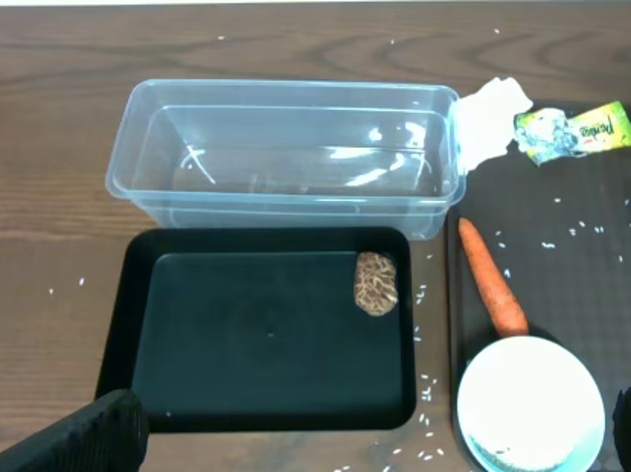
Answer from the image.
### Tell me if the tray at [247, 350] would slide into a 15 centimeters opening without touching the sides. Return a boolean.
False

